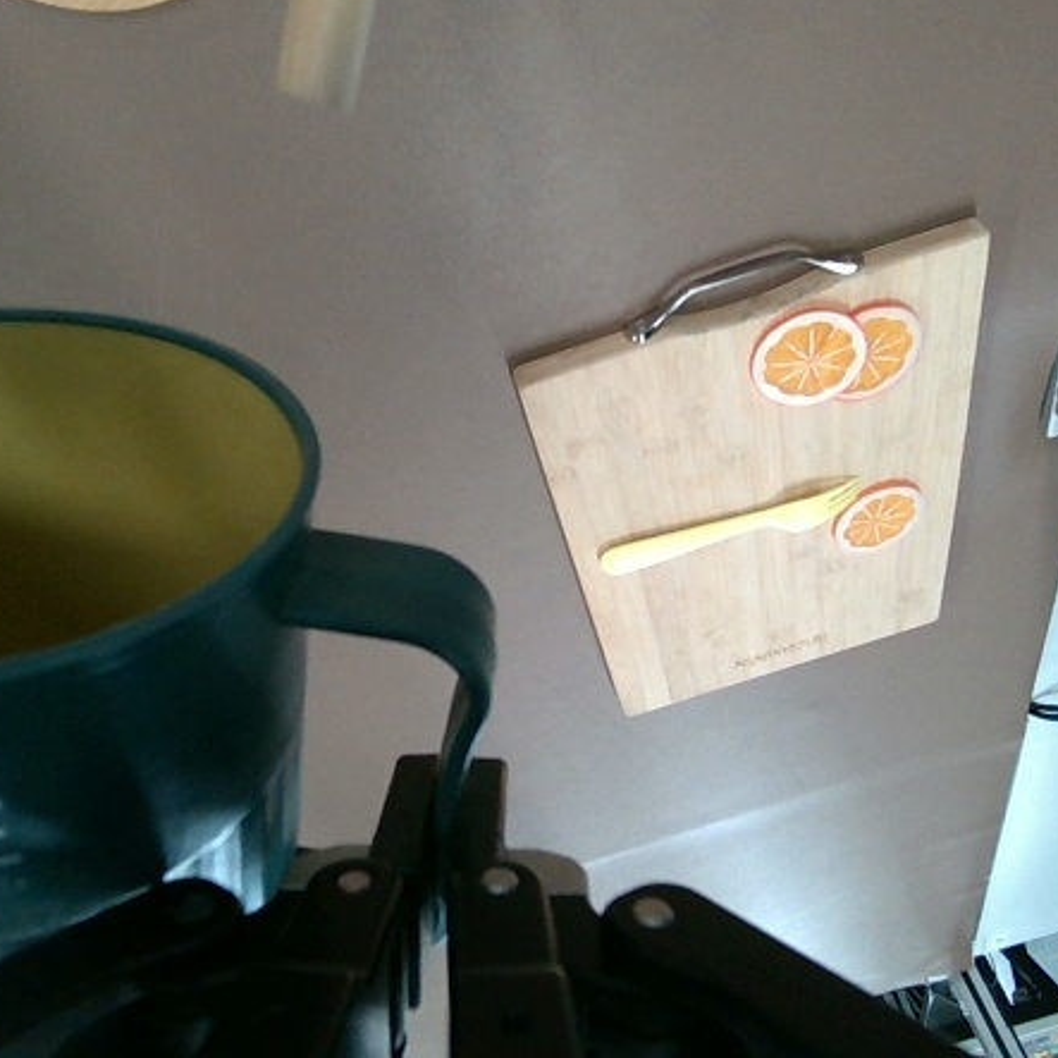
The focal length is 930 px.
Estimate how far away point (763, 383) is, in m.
0.473
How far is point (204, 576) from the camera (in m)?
0.152
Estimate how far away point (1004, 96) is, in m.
0.409
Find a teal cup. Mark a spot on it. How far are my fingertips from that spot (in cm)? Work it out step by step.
Where the fingertips would meet: at (448, 845), depth ~ 16.4 cm
Teal cup: at (34, 569), depth ~ 15.7 cm
Ahead = object depth - fingertip depth = 15.7 - 16.4 = -0.7 cm
Right of the fingertips ~ -7.0 cm
Down from the fingertips ~ -5.0 cm
Total distance = sqrt(ahead**2 + right**2 + down**2) = sqrt((-0.7)**2 + (-7.0)**2 + (-5.0)**2) = 8.6 cm
